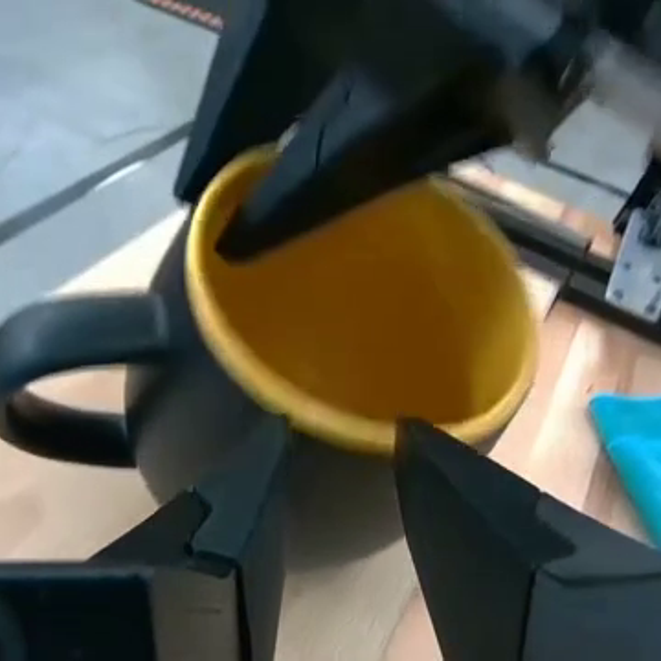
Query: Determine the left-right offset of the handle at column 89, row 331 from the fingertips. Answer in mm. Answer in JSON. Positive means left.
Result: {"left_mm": 53}
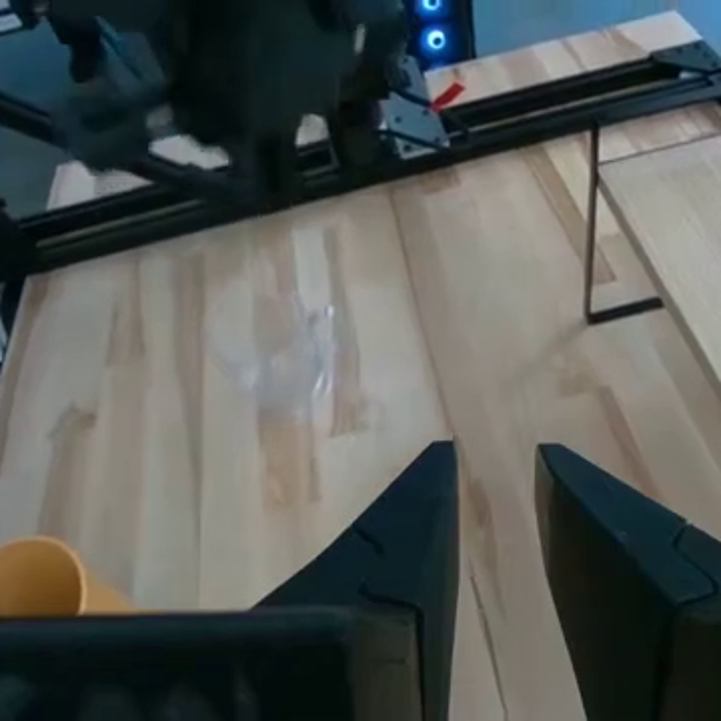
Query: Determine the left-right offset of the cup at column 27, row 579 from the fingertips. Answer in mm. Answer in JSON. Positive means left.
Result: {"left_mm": 234}
